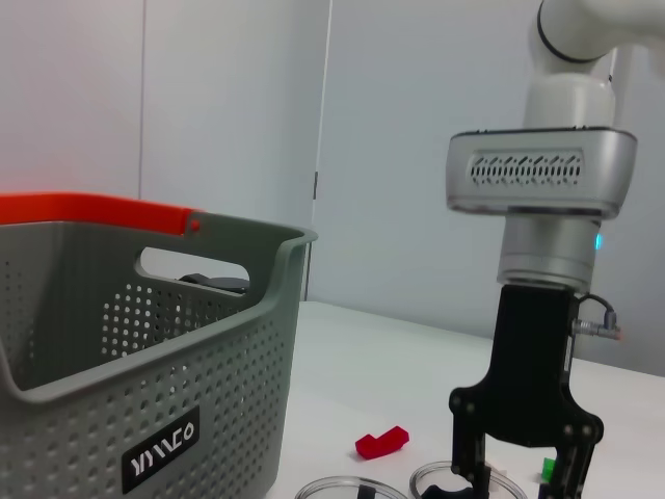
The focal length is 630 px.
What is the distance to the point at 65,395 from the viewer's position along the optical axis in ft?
0.82

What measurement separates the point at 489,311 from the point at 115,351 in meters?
0.56

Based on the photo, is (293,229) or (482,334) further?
(482,334)

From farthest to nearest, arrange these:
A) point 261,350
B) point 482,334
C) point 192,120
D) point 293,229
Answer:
point 482,334 > point 192,120 > point 293,229 > point 261,350

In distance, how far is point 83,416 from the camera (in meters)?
0.27

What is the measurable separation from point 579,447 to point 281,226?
25.1 cm

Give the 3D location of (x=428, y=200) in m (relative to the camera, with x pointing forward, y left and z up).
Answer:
(0.934, -0.152, 0.079)

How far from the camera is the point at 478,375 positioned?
2.477 feet

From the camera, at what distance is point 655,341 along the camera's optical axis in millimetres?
855

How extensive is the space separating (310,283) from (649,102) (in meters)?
0.54

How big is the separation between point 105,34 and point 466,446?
45.7 cm

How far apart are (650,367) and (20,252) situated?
2.566 ft

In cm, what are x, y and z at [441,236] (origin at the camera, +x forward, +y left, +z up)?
(93.5, -17.0, 2.6)

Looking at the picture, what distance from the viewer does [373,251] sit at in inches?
38.38

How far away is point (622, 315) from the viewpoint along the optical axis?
2.837 ft

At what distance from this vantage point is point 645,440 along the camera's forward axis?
62.2 cm

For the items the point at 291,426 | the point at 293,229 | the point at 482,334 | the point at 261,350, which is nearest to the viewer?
the point at 261,350

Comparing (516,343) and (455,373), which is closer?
(516,343)

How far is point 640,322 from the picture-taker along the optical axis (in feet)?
2.81

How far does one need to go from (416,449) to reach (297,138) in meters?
0.51

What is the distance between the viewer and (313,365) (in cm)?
74.1

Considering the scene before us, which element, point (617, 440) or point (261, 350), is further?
point (617, 440)

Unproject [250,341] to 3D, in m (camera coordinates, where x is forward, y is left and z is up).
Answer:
(0.386, 0.046, -0.054)
